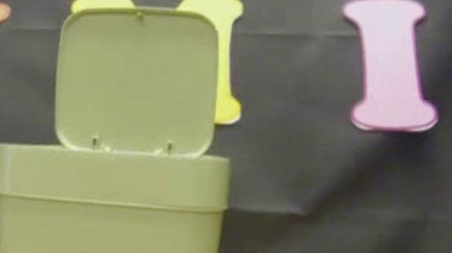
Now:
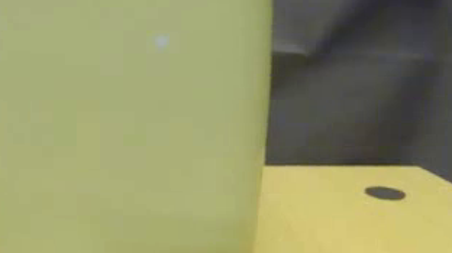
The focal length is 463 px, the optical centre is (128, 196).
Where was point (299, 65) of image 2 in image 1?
[295, 222]
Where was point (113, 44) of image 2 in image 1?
out of view
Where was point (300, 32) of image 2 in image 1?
[298, 195]
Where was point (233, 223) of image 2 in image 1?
out of view
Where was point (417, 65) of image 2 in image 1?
[403, 223]
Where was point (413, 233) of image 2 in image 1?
out of view
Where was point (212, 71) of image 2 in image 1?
out of view
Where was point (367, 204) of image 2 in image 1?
out of view
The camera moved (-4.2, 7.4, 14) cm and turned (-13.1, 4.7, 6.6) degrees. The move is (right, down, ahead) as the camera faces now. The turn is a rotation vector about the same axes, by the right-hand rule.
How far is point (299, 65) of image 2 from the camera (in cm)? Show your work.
Same point in image 1: (295, 222)
Lens distortion: too large to triangulate
Depth ≈ 67.1 cm
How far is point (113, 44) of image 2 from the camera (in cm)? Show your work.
Same point in image 1: out of view, so can't triangulate
Depth ≈ 24.2 cm
